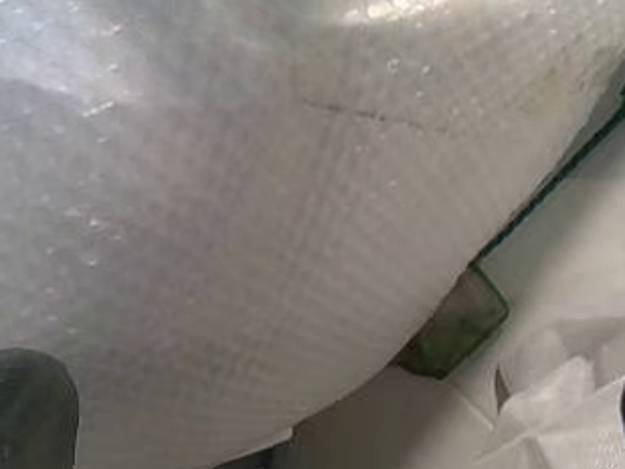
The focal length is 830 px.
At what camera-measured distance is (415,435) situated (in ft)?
1.999

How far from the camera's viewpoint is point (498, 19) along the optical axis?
304mm

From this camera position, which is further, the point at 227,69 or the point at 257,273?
the point at 257,273

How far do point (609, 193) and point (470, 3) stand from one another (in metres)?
0.255

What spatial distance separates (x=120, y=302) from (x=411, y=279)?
0.175 metres

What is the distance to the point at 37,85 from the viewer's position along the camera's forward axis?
19.4 cm

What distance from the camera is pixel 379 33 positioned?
0.277 metres

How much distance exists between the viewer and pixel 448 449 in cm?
58.6

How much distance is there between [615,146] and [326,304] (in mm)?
252

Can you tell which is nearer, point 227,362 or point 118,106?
point 118,106

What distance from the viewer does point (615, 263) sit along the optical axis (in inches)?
19.89

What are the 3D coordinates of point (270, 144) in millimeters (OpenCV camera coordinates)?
(-13, -27, 257)

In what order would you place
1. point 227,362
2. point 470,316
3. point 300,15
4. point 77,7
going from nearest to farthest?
point 77,7, point 300,15, point 227,362, point 470,316

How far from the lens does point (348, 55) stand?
27.0 cm

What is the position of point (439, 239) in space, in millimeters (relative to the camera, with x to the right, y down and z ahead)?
(59, 3, 381)

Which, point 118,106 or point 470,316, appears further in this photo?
point 470,316

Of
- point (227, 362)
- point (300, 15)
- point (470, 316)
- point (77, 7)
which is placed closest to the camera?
point (77, 7)

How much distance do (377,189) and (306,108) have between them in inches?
2.35

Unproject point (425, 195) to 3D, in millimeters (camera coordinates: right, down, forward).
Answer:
(46, -15, 340)

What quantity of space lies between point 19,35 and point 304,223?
13.0 centimetres

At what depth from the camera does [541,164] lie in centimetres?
40.6

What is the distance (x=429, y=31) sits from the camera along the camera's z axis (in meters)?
0.290

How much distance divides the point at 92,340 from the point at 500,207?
0.226m
